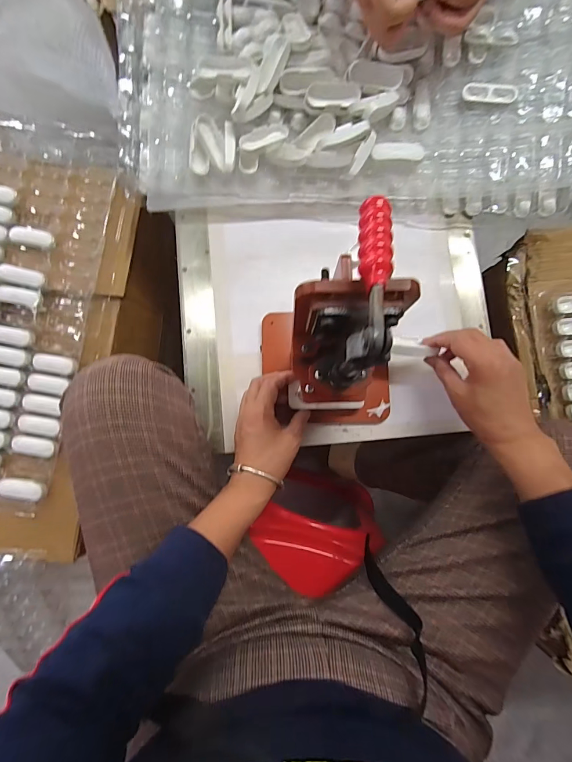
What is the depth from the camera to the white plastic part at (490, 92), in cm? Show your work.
Opposite edges: (461, 92), (517, 96)
True size across the line of sight ≈ 7.1 cm
Size in the image = √((517 - 461)² + (96 - 92)²) = 56 px
Focal length ≈ 370 px
Depth = focal length × true size / size in the image = 370 × 7.1 / 56 = 46.9 cm
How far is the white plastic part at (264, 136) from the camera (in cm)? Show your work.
Opposite edges: (239, 145), (288, 129)
True size across the line of sight ≈ 6.4 cm
Size in the image = √((288 - 239)² + (145 - 129)²) = 52 px
Depth = focal length × true size / size in the image = 370 × 6.4 / 52 = 45.5 cm
